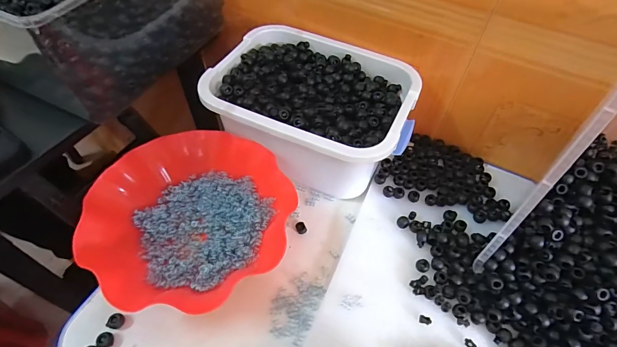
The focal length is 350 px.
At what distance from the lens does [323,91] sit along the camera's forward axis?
0.47 meters

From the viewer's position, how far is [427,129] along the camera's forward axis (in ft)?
1.78

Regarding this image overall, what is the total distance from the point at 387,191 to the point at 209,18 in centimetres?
34.5

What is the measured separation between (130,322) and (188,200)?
0.500ft

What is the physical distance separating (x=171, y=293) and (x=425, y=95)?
411 millimetres

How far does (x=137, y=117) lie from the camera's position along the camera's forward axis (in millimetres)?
589

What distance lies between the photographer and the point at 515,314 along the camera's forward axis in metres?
0.36

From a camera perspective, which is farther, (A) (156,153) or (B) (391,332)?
(A) (156,153)

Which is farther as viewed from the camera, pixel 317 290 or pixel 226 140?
pixel 226 140

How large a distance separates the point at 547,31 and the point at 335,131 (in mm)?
249

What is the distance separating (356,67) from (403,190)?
0.591 ft

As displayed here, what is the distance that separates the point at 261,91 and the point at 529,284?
0.39 metres

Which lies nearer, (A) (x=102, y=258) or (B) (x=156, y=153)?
(A) (x=102, y=258)

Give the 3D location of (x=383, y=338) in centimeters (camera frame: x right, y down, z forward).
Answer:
(8.0, 17.4, 36.3)

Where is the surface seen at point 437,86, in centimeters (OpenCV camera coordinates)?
(17.8, -12.1, 48.1)

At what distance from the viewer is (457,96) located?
0.48 m

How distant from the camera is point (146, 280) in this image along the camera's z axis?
37.8 centimetres

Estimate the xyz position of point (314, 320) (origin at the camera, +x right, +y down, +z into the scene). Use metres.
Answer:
(0.007, 0.160, 0.377)

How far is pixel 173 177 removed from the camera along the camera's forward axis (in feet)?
1.52

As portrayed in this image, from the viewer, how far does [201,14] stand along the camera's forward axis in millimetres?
476

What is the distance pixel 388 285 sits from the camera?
396 mm
